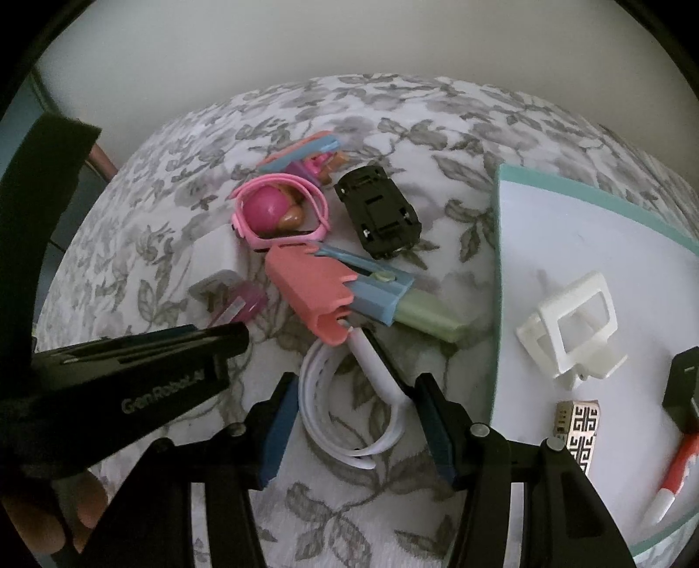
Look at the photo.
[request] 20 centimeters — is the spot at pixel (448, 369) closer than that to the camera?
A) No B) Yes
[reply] B
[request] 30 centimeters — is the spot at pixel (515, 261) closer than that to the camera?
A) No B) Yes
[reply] B
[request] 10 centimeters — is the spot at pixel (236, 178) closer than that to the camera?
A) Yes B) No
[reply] B
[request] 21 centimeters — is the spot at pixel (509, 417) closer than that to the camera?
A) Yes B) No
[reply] A
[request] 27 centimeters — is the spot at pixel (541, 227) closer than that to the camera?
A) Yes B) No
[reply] A
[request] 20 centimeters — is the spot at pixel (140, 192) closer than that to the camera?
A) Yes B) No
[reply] B
